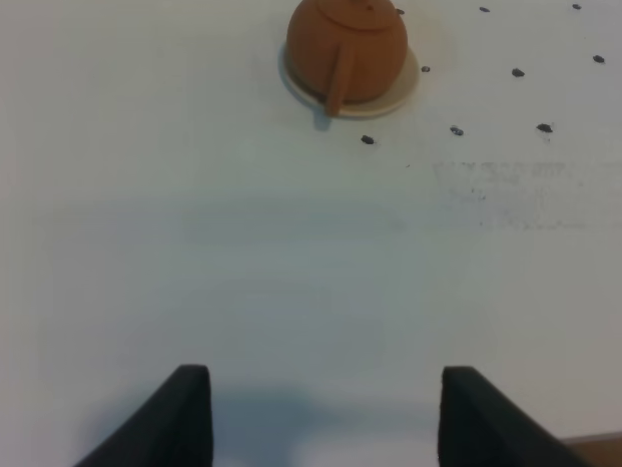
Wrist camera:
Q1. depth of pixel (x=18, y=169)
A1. It's 40.4 cm away.

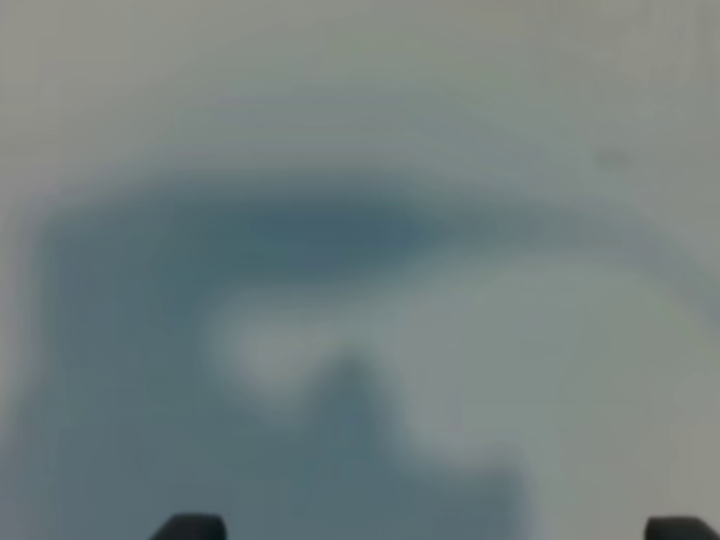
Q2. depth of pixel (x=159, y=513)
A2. It's 30.9 cm away.

